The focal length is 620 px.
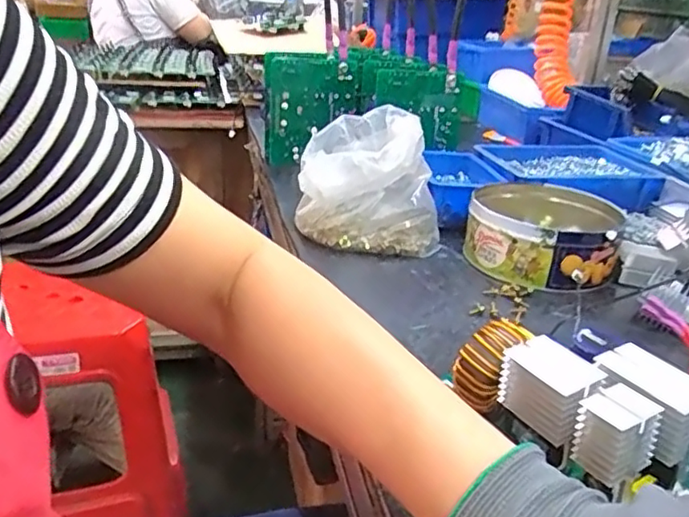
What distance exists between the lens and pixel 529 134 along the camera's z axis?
42.98 inches

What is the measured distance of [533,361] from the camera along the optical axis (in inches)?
13.34

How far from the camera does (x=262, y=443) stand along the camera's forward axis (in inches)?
57.95

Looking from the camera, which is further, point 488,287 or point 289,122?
point 289,122

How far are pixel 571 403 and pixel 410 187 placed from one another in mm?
388

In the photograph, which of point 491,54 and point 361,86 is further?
point 491,54

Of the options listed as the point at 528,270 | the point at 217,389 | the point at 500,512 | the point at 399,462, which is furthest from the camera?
the point at 217,389

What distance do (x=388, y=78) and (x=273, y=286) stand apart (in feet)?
1.873

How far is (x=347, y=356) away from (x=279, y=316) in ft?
0.153

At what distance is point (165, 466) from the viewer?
1.146 meters

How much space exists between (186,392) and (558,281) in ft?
3.980

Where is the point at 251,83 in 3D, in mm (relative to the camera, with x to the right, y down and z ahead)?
(-200, -375, 1331)

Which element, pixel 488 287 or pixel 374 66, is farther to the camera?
pixel 374 66

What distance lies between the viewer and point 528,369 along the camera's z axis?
33.6cm

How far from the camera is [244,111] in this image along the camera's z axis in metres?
1.326

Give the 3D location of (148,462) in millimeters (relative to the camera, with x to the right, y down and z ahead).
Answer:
(-345, 358, 1090)

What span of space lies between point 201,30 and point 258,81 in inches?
44.48

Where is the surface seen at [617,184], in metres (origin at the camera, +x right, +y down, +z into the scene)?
(0.327, -0.089, 0.742)

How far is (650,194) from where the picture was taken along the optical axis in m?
0.728

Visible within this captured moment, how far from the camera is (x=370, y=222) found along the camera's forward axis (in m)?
0.642

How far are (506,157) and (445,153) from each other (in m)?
0.085

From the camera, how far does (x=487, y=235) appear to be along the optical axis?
1.975ft

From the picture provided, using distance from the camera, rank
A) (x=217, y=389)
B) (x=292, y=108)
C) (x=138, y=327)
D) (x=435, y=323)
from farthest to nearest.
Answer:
1. (x=217, y=389)
2. (x=138, y=327)
3. (x=292, y=108)
4. (x=435, y=323)
